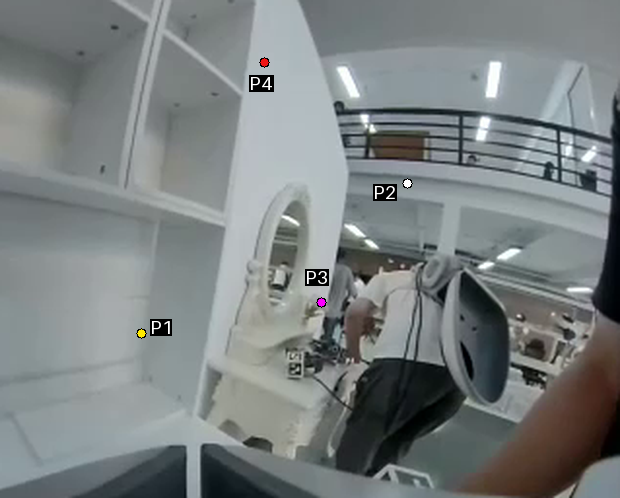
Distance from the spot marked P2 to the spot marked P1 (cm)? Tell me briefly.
Best guess: 443.1cm.

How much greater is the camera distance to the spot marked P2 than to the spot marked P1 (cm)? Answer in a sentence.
The gap is 382.4cm.

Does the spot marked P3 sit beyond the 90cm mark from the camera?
Yes

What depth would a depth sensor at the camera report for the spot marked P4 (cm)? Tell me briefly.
Somewhere near 125.2cm.

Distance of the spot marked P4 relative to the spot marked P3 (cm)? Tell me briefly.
~140.4cm

